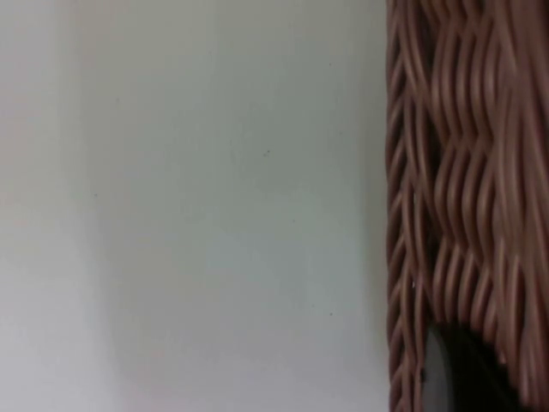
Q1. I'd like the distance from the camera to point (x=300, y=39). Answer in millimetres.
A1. About 255mm.

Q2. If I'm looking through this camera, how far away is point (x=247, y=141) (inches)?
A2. Maybe 9.9in.

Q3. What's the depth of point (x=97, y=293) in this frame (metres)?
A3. Somewhere near 0.235m.

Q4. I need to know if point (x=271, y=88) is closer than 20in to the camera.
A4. yes

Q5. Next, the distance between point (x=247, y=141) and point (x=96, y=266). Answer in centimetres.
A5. I'd say 8.9cm.

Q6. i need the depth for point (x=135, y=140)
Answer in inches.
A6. Approximately 9.2in.

